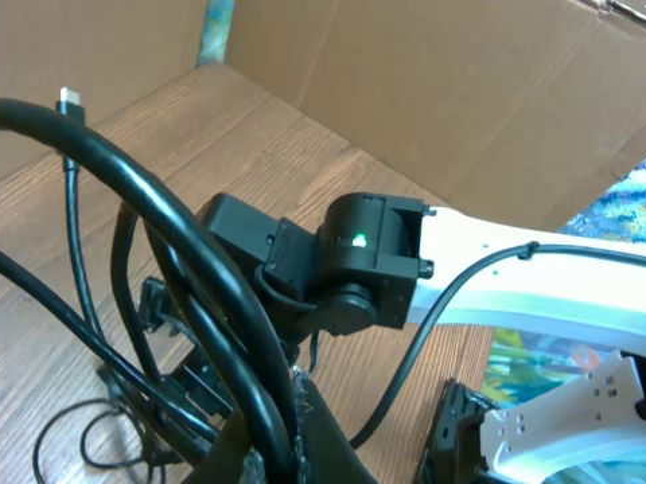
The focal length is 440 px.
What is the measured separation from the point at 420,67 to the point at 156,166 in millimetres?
523

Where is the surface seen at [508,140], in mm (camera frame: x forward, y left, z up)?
(858, -349, 193)

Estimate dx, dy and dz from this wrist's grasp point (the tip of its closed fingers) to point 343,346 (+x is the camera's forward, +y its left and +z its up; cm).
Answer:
(58.6, -4.0, -12.7)

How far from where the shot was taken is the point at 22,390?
48.4 centimetres

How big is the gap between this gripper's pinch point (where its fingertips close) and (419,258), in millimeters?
183

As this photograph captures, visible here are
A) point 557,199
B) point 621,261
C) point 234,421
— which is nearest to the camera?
point 234,421

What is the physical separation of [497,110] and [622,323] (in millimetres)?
658

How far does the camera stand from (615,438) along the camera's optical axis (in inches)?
13.25

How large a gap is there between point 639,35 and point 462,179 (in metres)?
0.361

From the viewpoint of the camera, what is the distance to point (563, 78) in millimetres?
761

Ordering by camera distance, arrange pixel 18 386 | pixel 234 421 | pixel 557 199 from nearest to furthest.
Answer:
pixel 234 421
pixel 18 386
pixel 557 199

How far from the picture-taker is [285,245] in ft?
1.001

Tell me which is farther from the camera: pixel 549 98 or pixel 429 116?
pixel 429 116

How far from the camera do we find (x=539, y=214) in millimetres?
921

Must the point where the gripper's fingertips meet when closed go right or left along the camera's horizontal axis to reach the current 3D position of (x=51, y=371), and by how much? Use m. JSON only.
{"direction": "left", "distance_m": 0.324}

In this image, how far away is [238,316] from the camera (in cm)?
7.2

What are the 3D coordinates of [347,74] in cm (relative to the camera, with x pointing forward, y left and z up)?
(90.5, -4.9, 34.4)

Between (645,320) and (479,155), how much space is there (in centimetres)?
68.9

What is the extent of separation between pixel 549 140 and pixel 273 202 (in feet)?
1.694

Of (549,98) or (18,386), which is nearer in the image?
(18,386)

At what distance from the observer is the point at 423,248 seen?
0.273 metres

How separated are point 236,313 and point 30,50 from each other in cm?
67.3

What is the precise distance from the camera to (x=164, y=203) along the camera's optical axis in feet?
0.220

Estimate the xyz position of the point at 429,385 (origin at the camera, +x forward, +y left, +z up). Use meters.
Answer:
(0.699, -0.166, -0.225)

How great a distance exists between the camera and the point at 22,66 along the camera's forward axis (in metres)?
0.556

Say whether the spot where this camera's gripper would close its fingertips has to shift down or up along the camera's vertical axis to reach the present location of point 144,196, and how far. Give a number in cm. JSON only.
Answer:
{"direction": "up", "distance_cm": 4.1}

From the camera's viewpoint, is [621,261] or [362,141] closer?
[621,261]
